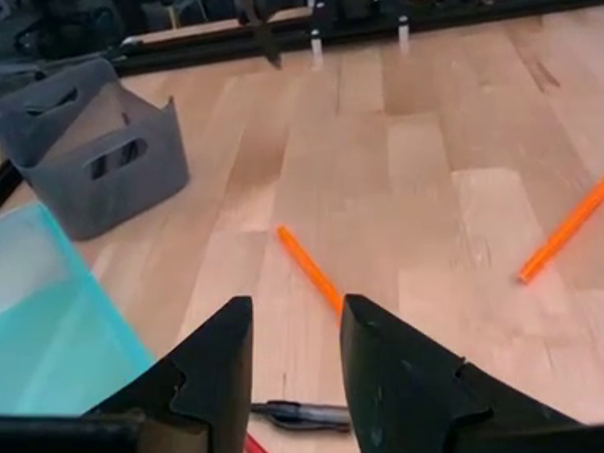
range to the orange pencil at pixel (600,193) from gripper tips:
33.2 cm.
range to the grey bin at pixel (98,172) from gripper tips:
34.9 cm.
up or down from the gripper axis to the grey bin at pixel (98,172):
Down.
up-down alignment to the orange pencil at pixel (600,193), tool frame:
Down: 3.7 cm.
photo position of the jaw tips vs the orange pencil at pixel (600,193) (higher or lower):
Lower.
